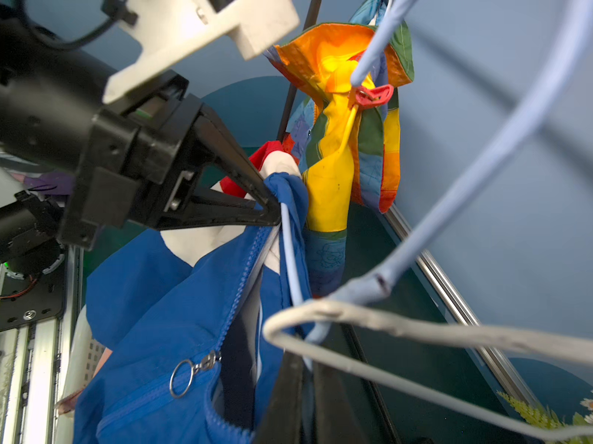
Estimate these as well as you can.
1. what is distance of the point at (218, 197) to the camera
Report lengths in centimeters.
16.4 centimeters
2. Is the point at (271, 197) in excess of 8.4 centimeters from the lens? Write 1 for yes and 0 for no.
1
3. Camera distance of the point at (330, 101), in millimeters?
246 millimeters
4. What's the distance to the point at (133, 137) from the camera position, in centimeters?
10.1 centimeters
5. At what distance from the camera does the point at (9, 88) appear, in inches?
4.1 inches
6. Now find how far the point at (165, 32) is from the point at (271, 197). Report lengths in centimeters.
9.4 centimeters
